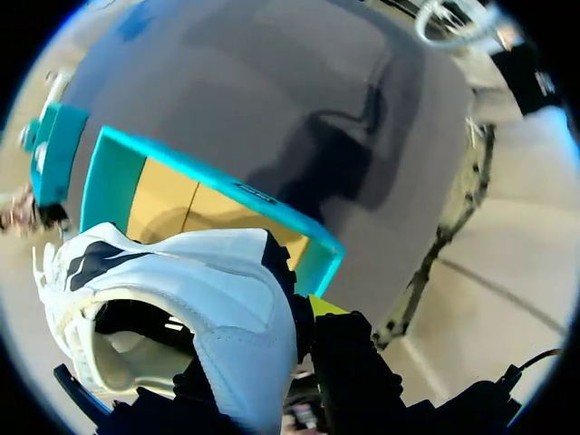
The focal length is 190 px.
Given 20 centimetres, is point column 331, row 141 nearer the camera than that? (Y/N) N
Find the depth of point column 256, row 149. 29.6 centimetres
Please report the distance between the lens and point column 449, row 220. 101.4 centimetres
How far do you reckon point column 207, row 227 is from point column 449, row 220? 146.6 centimetres
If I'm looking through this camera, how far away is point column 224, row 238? 11.3 centimetres
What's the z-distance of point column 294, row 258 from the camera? 31.5 centimetres
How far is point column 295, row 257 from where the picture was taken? 31.4 centimetres
